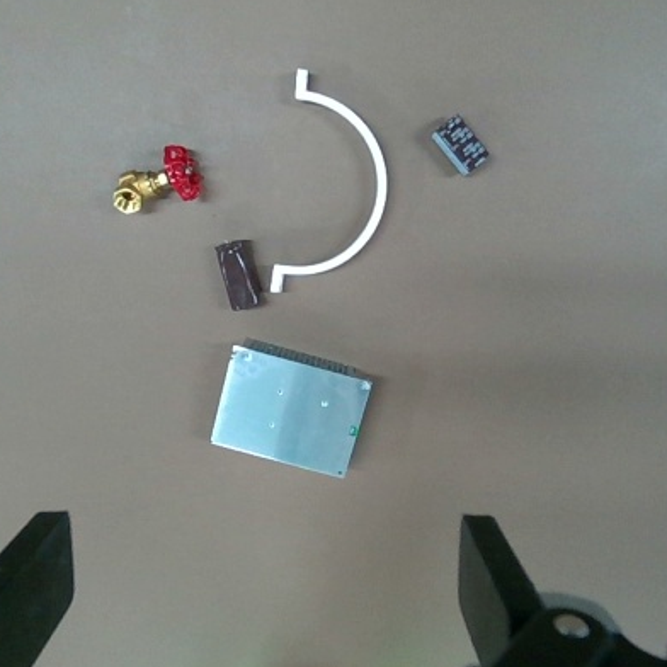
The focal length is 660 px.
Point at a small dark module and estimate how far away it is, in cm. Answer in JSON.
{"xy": [461, 145], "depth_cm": 56.8}
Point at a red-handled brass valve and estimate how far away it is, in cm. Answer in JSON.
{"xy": [160, 182], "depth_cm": 58.5}
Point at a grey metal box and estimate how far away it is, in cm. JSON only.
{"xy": [291, 407], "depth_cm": 60.5}
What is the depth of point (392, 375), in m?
0.633
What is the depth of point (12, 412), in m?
0.662
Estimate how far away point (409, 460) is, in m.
0.647
